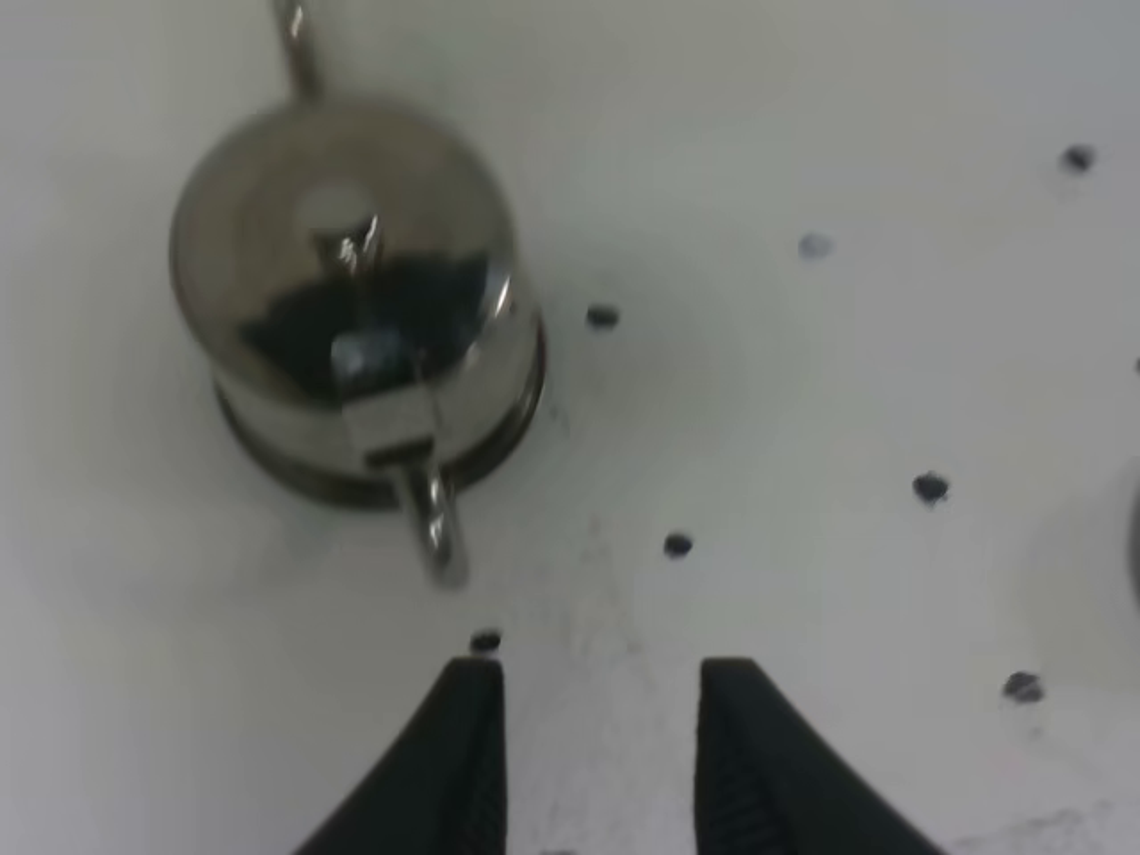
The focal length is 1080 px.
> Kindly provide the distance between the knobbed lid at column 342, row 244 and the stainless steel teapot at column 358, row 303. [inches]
around 0.5 inches
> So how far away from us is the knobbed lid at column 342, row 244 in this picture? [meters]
around 0.232 meters
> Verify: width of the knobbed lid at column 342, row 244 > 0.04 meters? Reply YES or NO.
YES
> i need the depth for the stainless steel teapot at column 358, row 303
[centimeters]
around 23.1 centimeters
